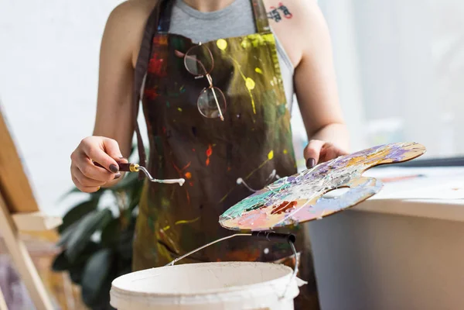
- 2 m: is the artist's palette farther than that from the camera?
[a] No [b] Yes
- [a] No
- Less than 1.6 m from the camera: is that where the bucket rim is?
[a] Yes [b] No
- [a] Yes
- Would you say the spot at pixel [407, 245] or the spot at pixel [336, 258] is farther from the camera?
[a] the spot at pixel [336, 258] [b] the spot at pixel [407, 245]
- [a] the spot at pixel [336, 258]
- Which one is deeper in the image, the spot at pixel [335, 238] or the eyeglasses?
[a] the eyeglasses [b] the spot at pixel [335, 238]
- [b] the spot at pixel [335, 238]
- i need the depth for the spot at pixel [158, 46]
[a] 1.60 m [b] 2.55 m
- [a] 1.60 m
